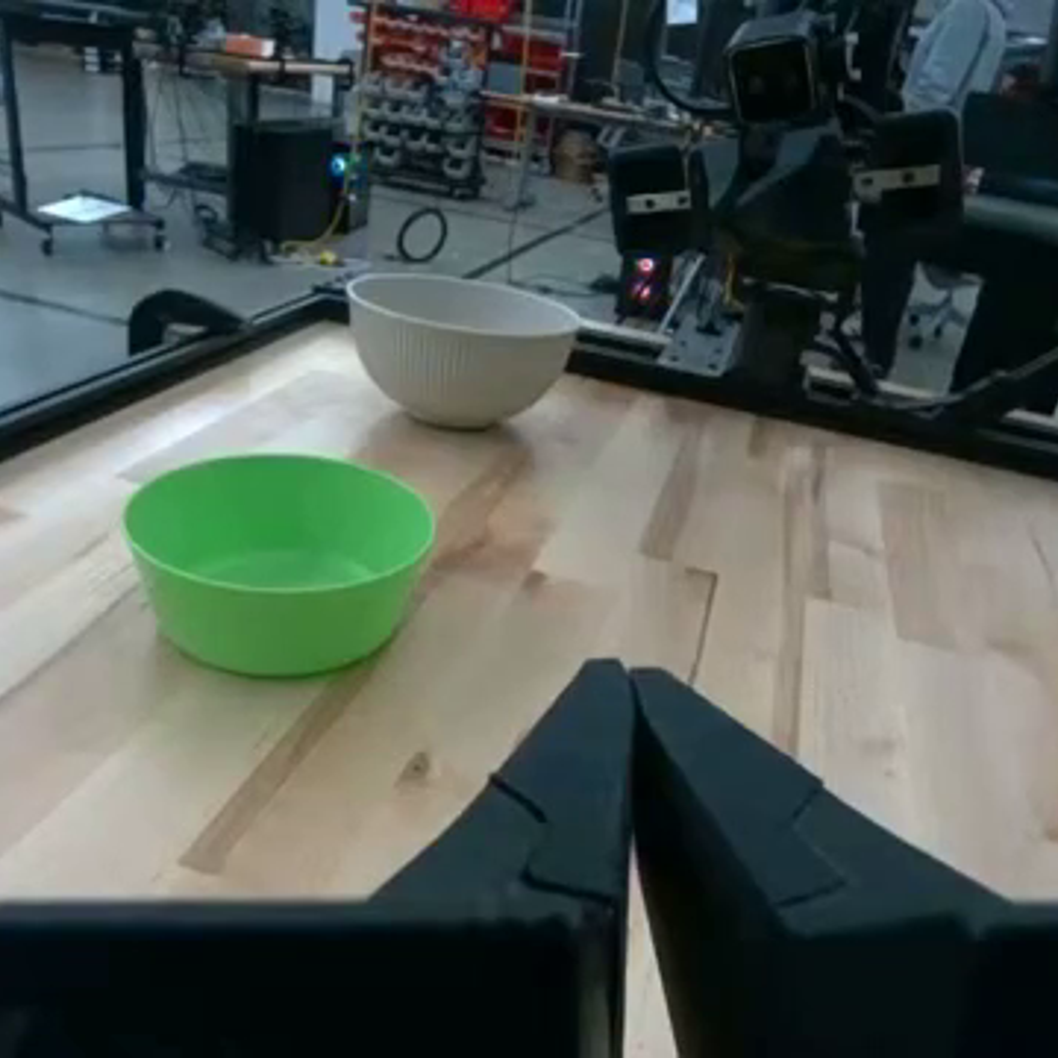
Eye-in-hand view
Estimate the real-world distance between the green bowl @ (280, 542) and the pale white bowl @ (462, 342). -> Around 19.1 centimetres
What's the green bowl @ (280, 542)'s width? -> Around 9.8 centimetres
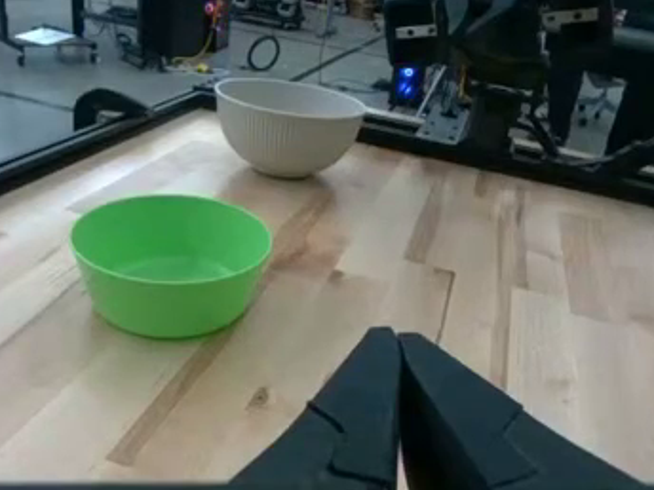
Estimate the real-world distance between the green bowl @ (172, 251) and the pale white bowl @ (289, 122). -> Around 19.2 centimetres
